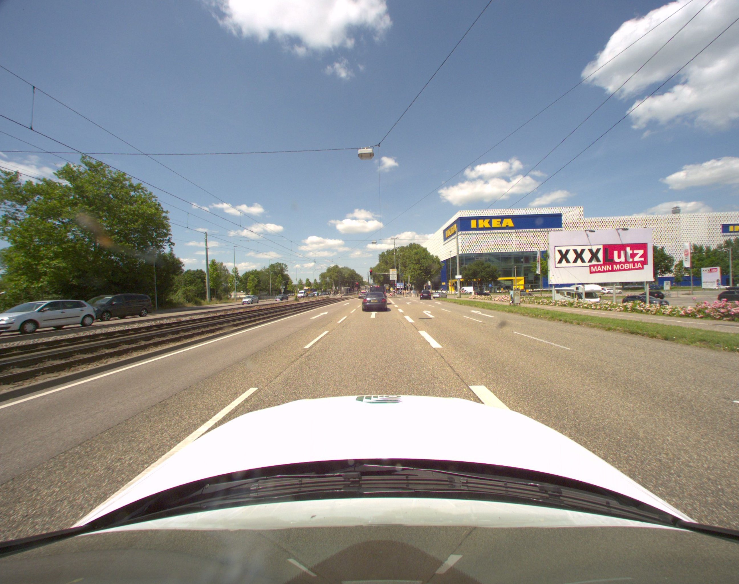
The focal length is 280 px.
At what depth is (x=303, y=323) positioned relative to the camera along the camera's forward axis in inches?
524

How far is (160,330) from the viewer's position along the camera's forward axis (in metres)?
12.0

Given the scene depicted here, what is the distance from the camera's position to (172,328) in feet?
41.0

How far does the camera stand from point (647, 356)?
6.11 meters

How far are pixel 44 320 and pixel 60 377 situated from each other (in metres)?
12.2

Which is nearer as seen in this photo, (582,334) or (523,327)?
(582,334)

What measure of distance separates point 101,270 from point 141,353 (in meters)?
27.9

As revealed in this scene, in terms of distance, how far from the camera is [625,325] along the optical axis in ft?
31.4

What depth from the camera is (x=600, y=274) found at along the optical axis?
22.2 meters

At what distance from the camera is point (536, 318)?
45.2ft

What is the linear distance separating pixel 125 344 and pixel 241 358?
591cm

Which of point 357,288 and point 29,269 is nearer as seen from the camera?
point 29,269

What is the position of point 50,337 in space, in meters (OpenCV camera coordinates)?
(-12.76, 1.82, 10.88)

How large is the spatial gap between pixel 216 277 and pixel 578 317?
55066 millimetres

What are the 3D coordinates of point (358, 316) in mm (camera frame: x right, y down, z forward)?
(-939, 1534, 16251)

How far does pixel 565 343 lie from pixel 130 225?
122 feet

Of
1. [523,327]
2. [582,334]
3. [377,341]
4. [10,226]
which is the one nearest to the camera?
[377,341]

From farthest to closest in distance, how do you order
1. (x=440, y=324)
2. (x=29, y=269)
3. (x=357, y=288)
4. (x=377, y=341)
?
(x=357, y=288) → (x=29, y=269) → (x=440, y=324) → (x=377, y=341)

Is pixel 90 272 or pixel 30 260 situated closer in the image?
pixel 30 260

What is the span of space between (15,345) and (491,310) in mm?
23238

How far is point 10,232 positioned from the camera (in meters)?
24.2

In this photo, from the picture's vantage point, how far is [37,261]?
21531 millimetres

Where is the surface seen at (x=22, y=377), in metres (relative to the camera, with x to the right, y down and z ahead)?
(-6.92, 1.69, 5.43)
